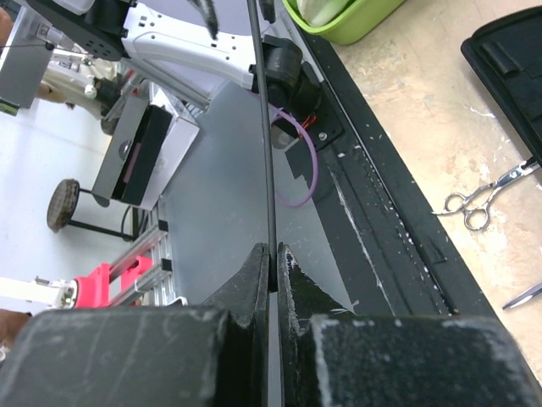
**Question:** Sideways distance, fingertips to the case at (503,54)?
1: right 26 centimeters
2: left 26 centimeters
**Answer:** 1

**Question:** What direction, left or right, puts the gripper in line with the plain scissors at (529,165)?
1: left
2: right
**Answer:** 2

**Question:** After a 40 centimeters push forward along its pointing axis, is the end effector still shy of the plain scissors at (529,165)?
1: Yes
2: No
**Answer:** 2

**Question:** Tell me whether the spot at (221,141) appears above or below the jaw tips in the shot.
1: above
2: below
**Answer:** 1

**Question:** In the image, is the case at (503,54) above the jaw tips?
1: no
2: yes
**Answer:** 2

